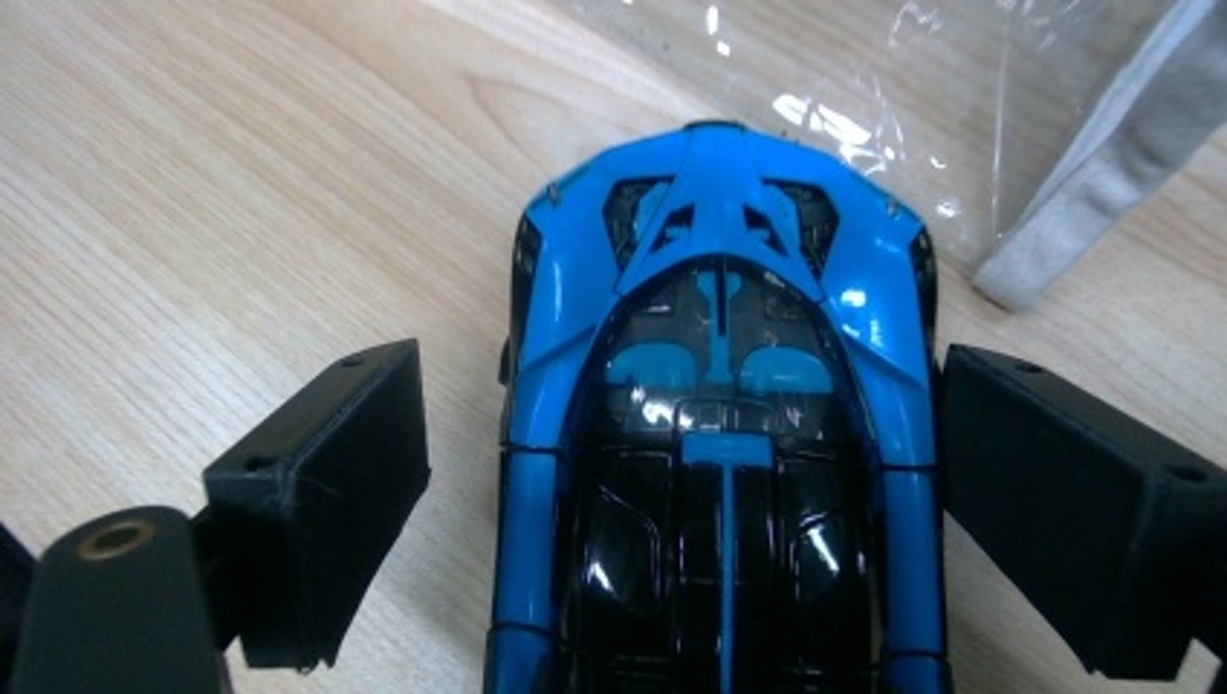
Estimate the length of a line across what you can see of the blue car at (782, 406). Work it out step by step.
Physical span ~ 6.3 cm
Opposite edges: (506, 408), (934, 405)
Apparent span = sqrt((934 - 506)**2 + (408 - 405)**2) = 428 px
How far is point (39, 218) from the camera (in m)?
0.14
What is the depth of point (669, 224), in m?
0.10
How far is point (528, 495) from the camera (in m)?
0.09
